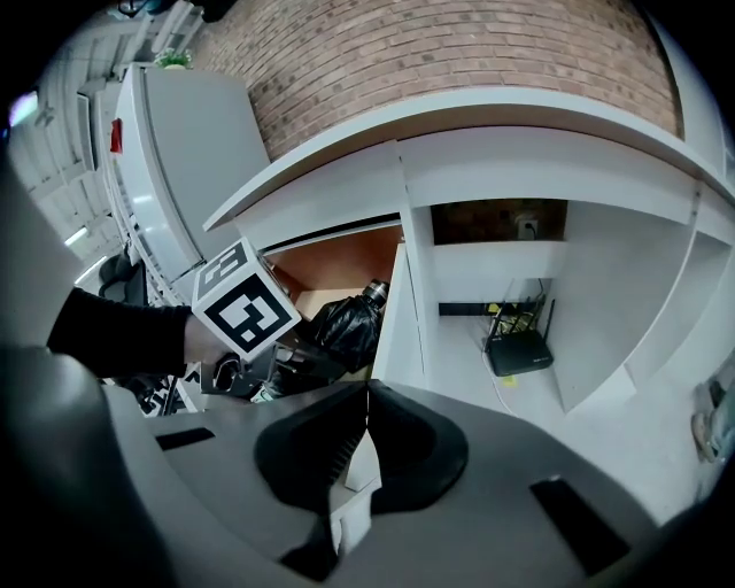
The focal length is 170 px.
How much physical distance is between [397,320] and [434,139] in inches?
7.37

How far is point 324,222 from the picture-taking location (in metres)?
0.218

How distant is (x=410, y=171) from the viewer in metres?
0.155

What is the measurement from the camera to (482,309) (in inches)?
29.81

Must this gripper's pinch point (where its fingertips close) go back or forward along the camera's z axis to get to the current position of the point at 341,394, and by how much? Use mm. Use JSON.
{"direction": "back", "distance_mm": 21}

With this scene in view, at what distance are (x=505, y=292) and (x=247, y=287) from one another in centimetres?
88.4

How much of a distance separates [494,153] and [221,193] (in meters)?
0.758

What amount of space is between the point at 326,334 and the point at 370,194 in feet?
0.601

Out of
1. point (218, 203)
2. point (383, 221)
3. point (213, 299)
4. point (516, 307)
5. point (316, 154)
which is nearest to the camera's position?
point (213, 299)

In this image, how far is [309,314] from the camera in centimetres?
35.7

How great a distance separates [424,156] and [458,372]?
0.713 metres

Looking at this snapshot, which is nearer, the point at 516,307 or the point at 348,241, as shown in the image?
the point at 348,241

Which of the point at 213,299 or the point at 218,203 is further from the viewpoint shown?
the point at 218,203

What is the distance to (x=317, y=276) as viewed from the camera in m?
0.341

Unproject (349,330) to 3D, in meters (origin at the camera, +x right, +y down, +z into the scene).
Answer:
(-0.025, 0.048, 0.230)

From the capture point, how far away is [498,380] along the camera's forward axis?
520mm

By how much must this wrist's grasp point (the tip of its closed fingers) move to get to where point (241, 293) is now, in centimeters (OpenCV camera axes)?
(-8.5, -5.4, 0.3)

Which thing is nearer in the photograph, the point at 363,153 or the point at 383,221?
the point at 363,153

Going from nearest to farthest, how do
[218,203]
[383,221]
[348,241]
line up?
[383,221], [348,241], [218,203]

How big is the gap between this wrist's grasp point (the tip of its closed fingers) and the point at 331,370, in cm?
11.3

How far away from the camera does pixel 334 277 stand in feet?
1.083

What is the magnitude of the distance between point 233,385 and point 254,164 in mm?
852

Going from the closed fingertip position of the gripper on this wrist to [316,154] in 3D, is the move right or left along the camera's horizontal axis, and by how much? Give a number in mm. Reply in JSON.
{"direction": "left", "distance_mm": 38}

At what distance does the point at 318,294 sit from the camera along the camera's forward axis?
14.93 inches

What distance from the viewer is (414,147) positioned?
0.139 metres

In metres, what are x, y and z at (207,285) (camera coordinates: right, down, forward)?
(-0.123, -0.007, 0.104)

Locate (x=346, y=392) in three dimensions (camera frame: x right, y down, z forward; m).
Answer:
(-0.012, 0.054, 0.088)
